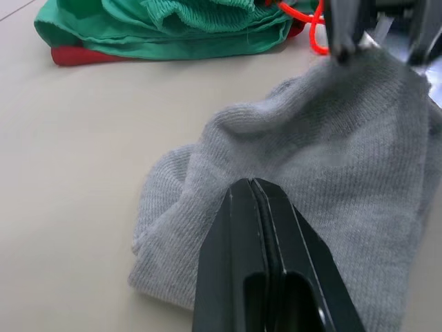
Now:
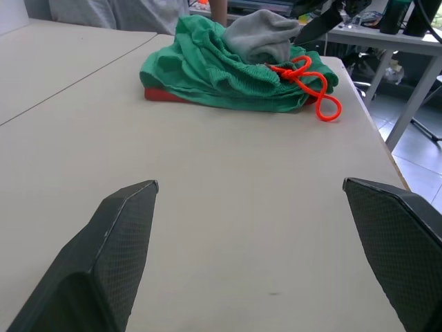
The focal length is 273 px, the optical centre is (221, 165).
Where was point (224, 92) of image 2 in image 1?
[174, 34]
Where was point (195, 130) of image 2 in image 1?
[139, 100]
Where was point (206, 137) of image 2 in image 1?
[158, 109]
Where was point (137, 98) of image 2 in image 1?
[45, 67]
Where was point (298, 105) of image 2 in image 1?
[280, 38]
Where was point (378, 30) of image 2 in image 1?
out of view
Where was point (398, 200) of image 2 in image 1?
on the gripper
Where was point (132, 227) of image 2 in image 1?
on the gripper
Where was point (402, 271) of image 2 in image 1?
on the gripper
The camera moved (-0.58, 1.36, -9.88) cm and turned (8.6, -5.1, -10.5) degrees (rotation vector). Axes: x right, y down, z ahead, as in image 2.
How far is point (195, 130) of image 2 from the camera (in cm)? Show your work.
Same point in image 1: (139, 100)
Lens distortion: small
Without the rotation = (139, 100) rotated by (-8.6, 5.1, 10.5) degrees = (175, 132)
Parallax in x = 175 - 195 = -20 px
Pixels from centre = 175 - 221 = -46 px
Depth = (focal length * move right - pixels from centre * move ahead) / parallax = (273 * (-0.58) - (-46) * (-9.88)) / (-20) = (-158.34 - 454.48) / (-20) = -612.82 / (-20) = 30.6 cm
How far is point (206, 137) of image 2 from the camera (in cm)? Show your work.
Same point in image 1: (158, 109)
Lens distortion: small
Without the rotation = (158, 109) rotated by (-8.6, 5.1, 10.5) degrees = (191, 143)
Parallax in x = 191 - 206 = -15 px
Pixels from centre = 191 - 221 = -30 px
Depth = (focal length * move right - pixels from centre * move ahead) / parallax = (273 * (-0.58) - (-30) * (-9.88)) / (-15) = (-158.34 - 296.4) / (-15) = -454.74 / (-15) = 30.3 cm
